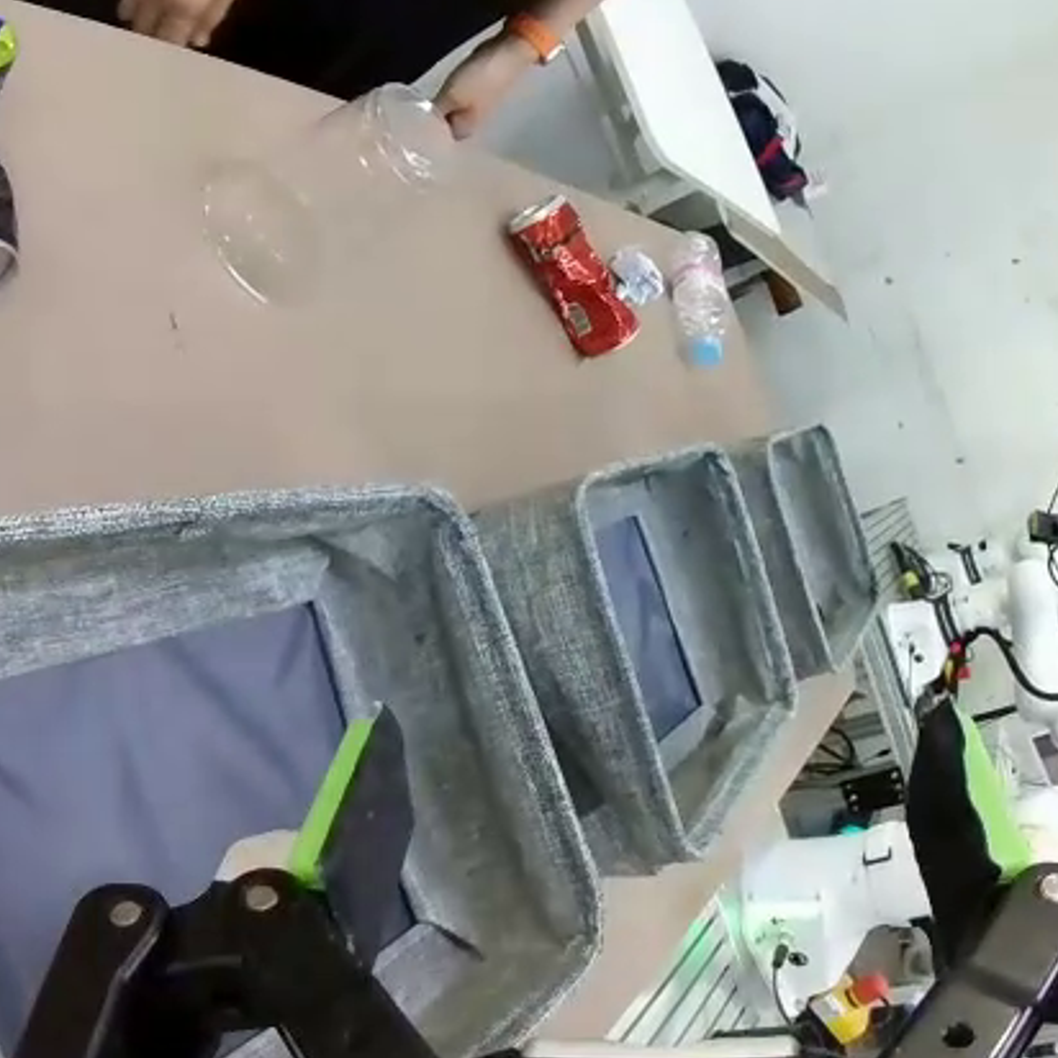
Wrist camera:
(1) What width must the gripper clear to close on the crushed red can seen at (553, 240), in mm?
Solution: approx. 48 millimetres
